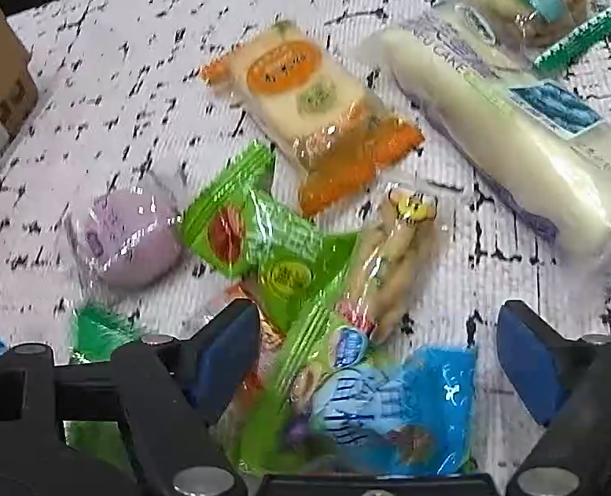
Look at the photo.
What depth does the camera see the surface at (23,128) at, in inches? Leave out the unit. 12.3
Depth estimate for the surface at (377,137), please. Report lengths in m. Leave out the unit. 0.197
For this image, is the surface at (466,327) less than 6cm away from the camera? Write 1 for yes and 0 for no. 0
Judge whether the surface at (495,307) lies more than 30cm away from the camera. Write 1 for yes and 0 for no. 0
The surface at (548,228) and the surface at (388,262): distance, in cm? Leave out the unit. 4.8
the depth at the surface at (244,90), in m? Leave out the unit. 0.227
